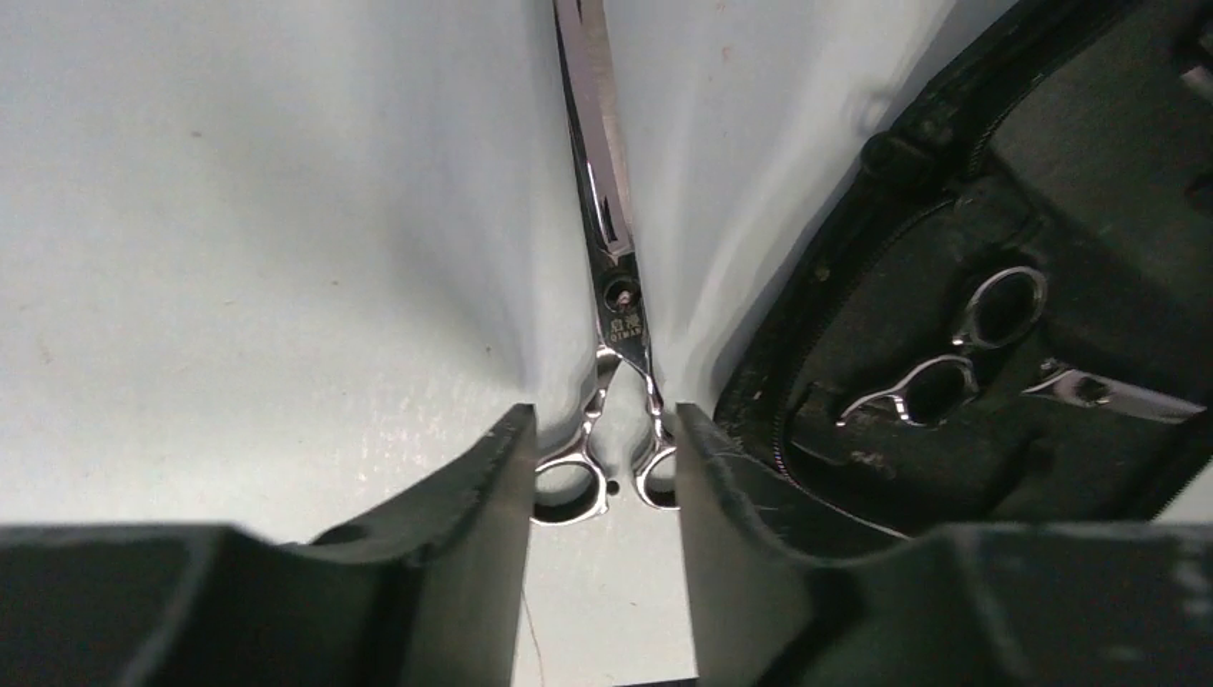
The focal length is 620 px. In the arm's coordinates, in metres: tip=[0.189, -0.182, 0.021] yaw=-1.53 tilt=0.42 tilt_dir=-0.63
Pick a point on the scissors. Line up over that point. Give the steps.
Scissors: pixel (621, 325)
Going straight down, the gripper lands at: (589, 388)
Offset right in the picture ≈ 0.009 m
Offset up in the picture ≈ 0.018 m
Picture right, in the arm's axes = (cos(yaw), sin(yaw)) = (cos(-1.53), sin(-1.53)) = (0.041, -0.999)
Picture up, in the arm's axes = (-sin(yaw), cos(yaw)) = (0.999, 0.041)
Move = offset right × picture right + offset up × picture up = 0.009 × (0.041, -0.999) + 0.018 × (0.999, 0.041) = (0.018, -0.008) m
Target = tip + move = (0.189, -0.182) + (0.018, -0.008) = (0.207, -0.190) m
Distance to move = √(0.018² + (-0.008)²) = 0.01970 m
Already lined up (within 0.02 m)? 0.01970 < 0.02, so yes
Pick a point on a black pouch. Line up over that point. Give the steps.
Black pouch: pixel (1004, 271)
Going straight down, the gripper lands at: (589, 388)
Offset right in the picture ≈ 0.116 m
Offset up in the picture ≈ 0.023 m
Picture right, in the arm's axes = (cos(yaw), sin(yaw)) = (cos(-1.53), sin(-1.53)) = (0.041, -0.999)
Picture up, in the arm's axes = (-sin(yaw), cos(yaw)) = (0.999, 0.041)
Move = offset right × picture right + offset up × picture up = 0.116 × (0.041, -0.999) + 0.023 × (0.999, 0.041) = (0.028, -0.115) m
Target = tip + move = (0.189, -0.182) + (0.028, -0.115) = (0.217, -0.297) m
Distance to move = √(0.028² + (-0.115)²) = 0.118 m
Already lined up (within 0.02 m)? 0.118 ≥ 0.02, so no
